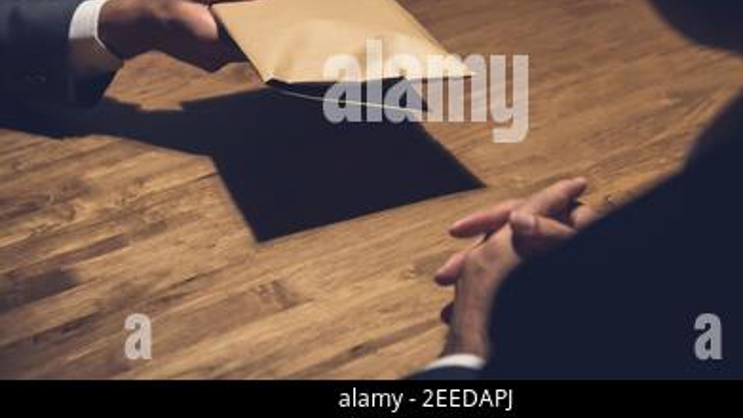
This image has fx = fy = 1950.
Input: Which of these two is further from the camera: the brown paper envelope, the white shirt cuff at x=90, y=42? Use a full sentence.
Output: Of the brown paper envelope and the white shirt cuff at x=90, y=42, the more distant from the viewpoint is the white shirt cuff.
